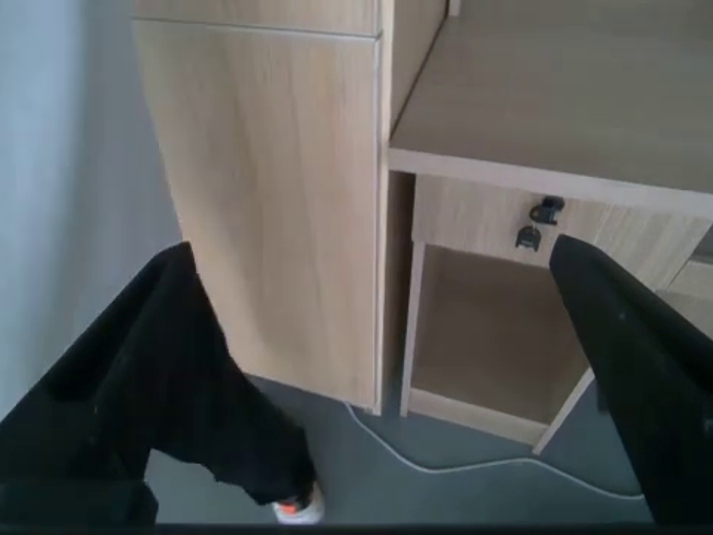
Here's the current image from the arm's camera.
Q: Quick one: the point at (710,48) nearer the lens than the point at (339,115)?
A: nope
